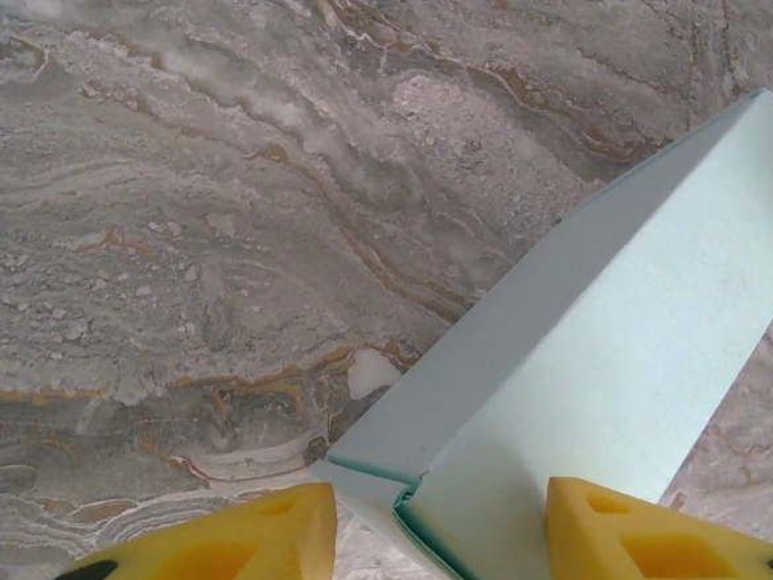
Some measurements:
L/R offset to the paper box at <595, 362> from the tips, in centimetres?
3.3 centimetres right
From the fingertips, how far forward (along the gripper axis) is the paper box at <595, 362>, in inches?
1.0 inches
